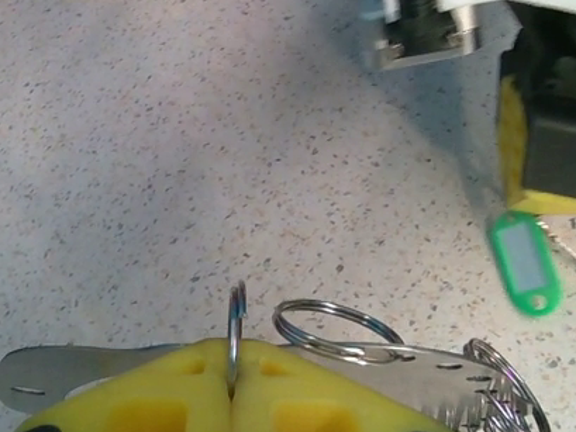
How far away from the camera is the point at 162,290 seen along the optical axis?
28.6cm

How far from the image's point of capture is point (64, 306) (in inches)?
11.39

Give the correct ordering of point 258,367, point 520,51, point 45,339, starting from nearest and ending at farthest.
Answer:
1. point 258,367
2. point 520,51
3. point 45,339

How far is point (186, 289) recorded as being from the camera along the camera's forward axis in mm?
285

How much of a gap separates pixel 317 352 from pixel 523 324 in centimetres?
18.0

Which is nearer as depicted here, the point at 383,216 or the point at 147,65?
the point at 383,216

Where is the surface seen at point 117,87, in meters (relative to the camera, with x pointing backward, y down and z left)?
(-0.357, -0.087, 0.116)

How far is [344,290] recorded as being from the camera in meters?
0.27

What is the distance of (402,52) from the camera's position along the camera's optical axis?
19.0cm

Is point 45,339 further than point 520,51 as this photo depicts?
Yes

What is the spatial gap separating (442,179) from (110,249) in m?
0.18

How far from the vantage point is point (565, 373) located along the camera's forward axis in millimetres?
245

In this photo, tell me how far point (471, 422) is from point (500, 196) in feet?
0.62

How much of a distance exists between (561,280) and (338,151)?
0.405 feet

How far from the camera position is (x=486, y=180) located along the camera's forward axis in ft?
0.95

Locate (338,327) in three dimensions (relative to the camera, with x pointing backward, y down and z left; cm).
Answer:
(-26.6, 5.2, -2.3)

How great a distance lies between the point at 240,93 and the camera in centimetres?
33.9

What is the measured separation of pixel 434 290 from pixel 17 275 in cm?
22.5

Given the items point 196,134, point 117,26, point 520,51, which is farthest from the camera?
point 117,26

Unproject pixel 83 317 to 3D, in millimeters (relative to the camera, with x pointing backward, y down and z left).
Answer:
(-285, 54, 108)

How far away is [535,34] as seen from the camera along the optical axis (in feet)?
0.66

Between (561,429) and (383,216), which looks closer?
(561,429)

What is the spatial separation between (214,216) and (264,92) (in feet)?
0.29
